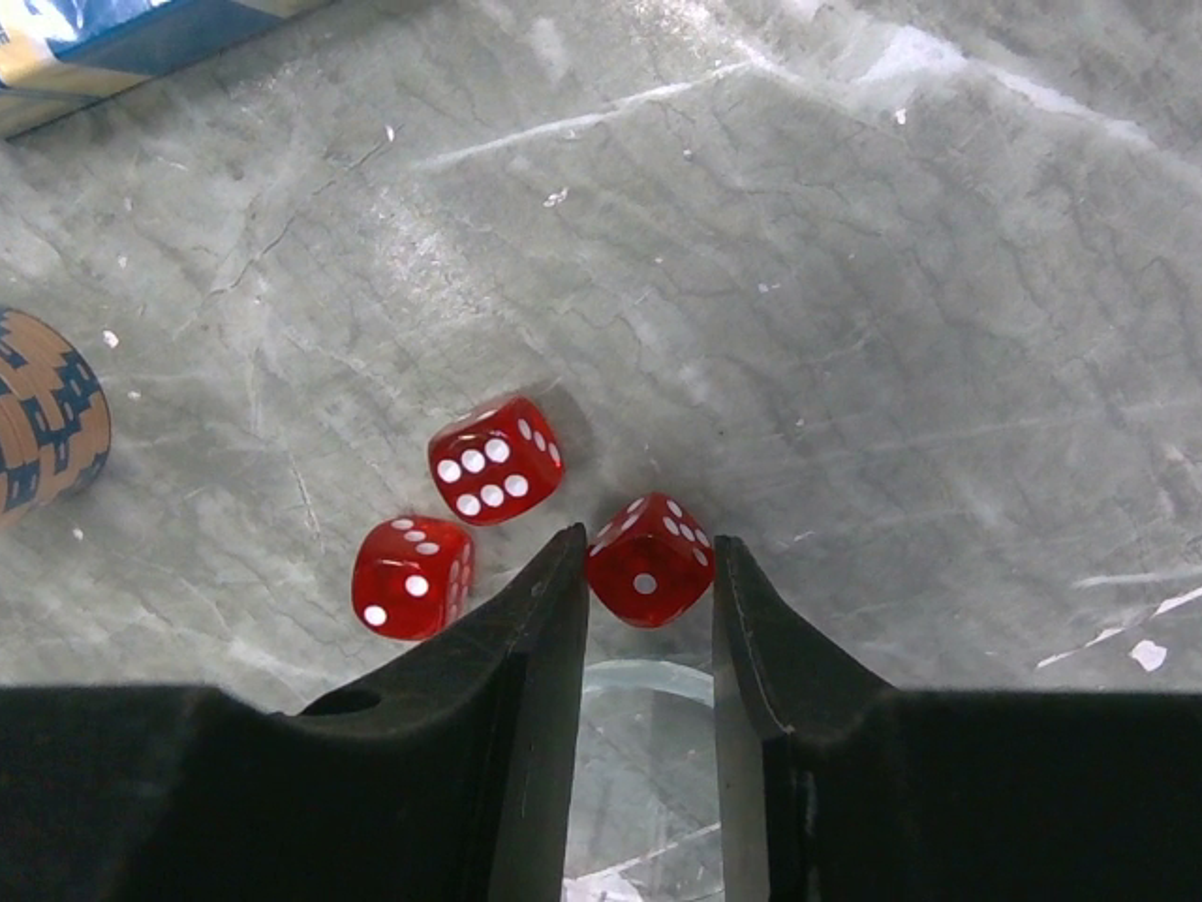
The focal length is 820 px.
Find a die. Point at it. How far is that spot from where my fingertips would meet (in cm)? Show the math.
Where the fingertips would meet: at (649, 549), depth ~ 14.9 cm
Die: at (652, 564), depth ~ 14.0 cm
Forward = object depth - fingertip depth = 14.0 - 14.9 = -0.9 cm
Right of the fingertips ~ 0.1 cm
Down from the fingertips ~ 0.1 cm
Distance = sqrt(forward**2 + right**2 + down**2) = sqrt((-0.9)**2 + 0.1**2 + 0.1**2) = 0.9 cm
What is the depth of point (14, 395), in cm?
13.8
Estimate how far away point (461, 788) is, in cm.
6.1
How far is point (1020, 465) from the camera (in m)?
0.149
